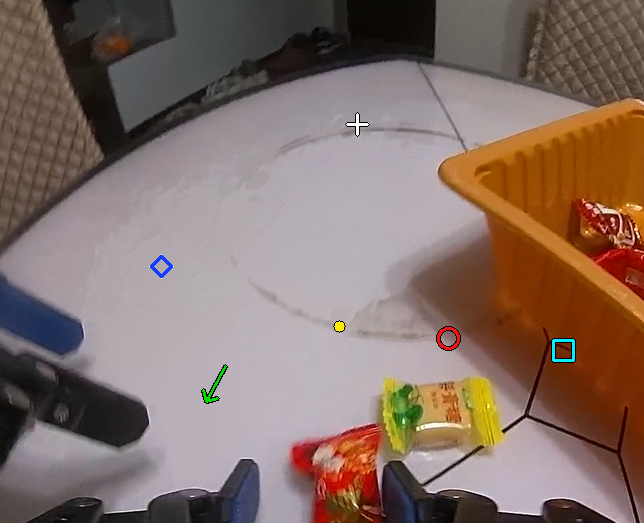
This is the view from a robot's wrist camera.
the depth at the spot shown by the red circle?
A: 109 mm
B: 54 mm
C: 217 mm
C
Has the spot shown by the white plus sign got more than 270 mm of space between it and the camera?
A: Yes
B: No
A
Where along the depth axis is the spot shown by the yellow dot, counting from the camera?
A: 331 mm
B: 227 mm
B
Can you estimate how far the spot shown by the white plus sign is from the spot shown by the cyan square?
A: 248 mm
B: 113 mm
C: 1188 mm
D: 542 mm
A
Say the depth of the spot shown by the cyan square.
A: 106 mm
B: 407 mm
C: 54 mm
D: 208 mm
D
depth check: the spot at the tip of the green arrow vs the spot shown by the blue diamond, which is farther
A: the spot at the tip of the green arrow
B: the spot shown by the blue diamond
B
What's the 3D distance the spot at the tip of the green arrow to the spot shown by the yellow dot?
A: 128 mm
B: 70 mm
B
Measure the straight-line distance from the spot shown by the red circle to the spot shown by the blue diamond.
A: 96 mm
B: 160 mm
B
